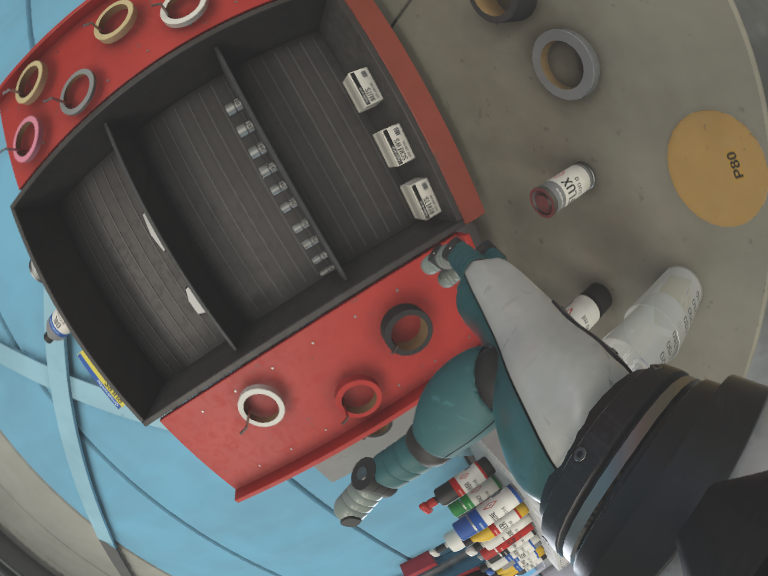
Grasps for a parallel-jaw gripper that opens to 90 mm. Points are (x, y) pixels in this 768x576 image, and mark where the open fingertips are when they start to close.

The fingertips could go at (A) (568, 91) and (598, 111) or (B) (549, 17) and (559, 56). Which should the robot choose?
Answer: B

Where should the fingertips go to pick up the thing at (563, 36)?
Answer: [[550, 23], [561, 48]]

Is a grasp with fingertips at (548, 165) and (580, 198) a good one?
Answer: No

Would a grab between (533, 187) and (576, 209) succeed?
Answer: Yes

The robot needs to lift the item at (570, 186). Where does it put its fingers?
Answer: [[541, 175], [567, 214]]

